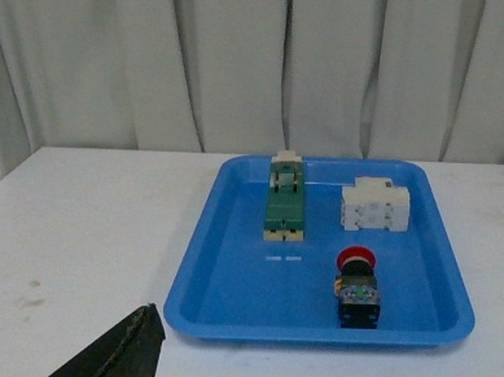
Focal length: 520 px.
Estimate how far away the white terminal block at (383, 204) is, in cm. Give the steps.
Real span ≈ 7.3 cm
Edges: (342, 203), (409, 205)
Span in the image = sqrt((409 - 342)^2 + (205 - 203)^2) = 67 px
Depth = focal length * real span / span in the image = 520 * 7.3 / 67 = 56.7 cm
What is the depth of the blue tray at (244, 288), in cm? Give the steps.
Real span ≈ 26.0 cm
Edges: (187, 246), (454, 255)
Span in the image = sqrt((454 - 187)^2 + (255 - 246)^2) = 267 px
Depth = focal length * real span / span in the image = 520 * 26.0 / 267 = 50.6 cm
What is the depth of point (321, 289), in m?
0.502
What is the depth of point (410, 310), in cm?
48.0
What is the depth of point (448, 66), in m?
0.660
